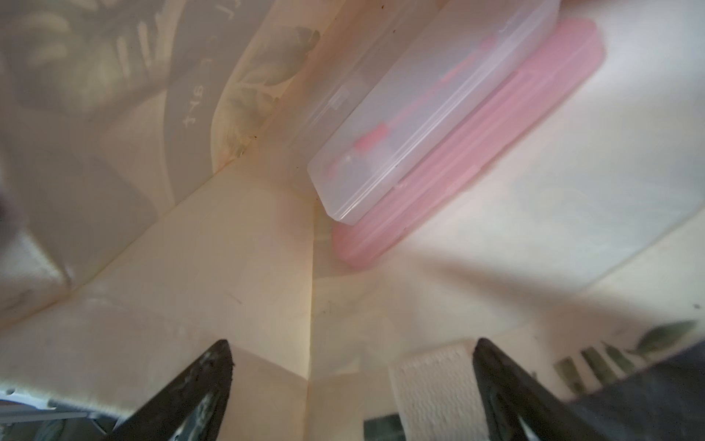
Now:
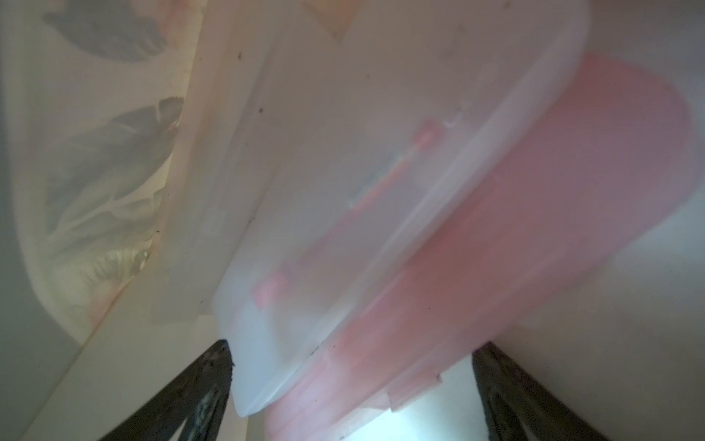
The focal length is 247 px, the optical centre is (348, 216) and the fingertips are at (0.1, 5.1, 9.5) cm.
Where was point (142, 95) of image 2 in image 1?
[312, 20]
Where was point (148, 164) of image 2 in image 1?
[288, 71]
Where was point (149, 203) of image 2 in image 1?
[270, 103]
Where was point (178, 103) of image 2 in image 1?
[317, 38]
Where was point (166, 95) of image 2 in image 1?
[318, 28]
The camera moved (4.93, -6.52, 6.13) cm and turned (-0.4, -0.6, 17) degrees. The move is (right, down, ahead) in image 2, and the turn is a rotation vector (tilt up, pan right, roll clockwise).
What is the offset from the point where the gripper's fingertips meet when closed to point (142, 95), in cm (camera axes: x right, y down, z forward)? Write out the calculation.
In image 1: (312, 20)
Lens distortion: small
With the camera's turn undone = (312, 20) rotated by (0.4, 0.6, -17) degrees = (258, 37)
Shift in x = 258 - 142 = 116 px
Pixels from centre = 258 - 348 = -90 px
Depth = (focal length * move right - pixels from centre * move ahead) / shift = (247 * 4.93 - (-90) * 6.13) / 116 = (1217.71 - (-551.7)) / 116 = 1769.41 / 116 = 15.3 cm
Right of the camera ≈ -12.8 cm
Down from the camera ≈ -7.0 cm
Offset = (right, down, depth) - fingertips = (-12.8, -7.0, 15.3) - (0.1, 5.1, 9.5) = (-12.9, -12.1, 5.8) cm
Would the fingertips close on that exact spot? no
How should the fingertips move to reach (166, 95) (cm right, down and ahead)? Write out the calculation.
In image 1: (318, 28)
Lens distortion: small
With the camera's turn undone = (318, 28) rotated by (0.4, 0.6, -17) degrees = (266, 42)
Shift in x = 266 - 166 = 100 px
Pixels from centre = 266 - 348 = -82 px
Depth = (focal length * move right - pixels from centre * move ahead) / shift = (247 * 4.93 - (-82) * 6.13) / 100 = (1217.71 - (-502.66)) / 100 = 1720.37 / 100 = 17.2 cm
Right of the camera ≈ -12.7 cm
Down from the camera ≈ -7.8 cm
Offset = (right, down, depth) - fingertips = (-12.7, -7.8, 17.2) - (0.1, 5.1, 9.5) = (-12.8, -12.9, 7.7) cm
Would the fingertips close on that exact spot? no
